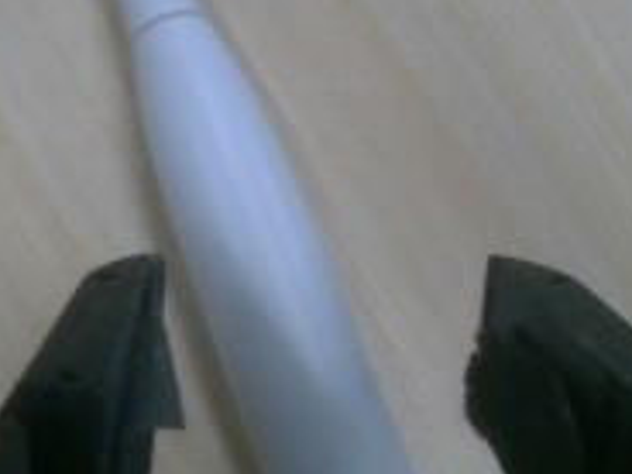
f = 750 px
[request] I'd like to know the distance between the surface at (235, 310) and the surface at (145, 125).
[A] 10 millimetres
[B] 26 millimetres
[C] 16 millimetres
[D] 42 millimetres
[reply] D
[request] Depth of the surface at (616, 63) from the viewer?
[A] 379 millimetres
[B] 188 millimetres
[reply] B
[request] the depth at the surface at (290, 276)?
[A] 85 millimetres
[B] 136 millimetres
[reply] B
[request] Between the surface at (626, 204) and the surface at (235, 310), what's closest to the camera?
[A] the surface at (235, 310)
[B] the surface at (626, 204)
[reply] A
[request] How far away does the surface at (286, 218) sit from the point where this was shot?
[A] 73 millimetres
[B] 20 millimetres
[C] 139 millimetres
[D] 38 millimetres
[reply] C
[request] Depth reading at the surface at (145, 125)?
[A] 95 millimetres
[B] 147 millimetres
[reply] B
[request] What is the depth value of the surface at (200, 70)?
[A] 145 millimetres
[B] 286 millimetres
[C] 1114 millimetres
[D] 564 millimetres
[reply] A
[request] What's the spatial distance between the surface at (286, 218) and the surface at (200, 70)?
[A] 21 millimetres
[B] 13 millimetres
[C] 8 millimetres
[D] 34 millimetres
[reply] D
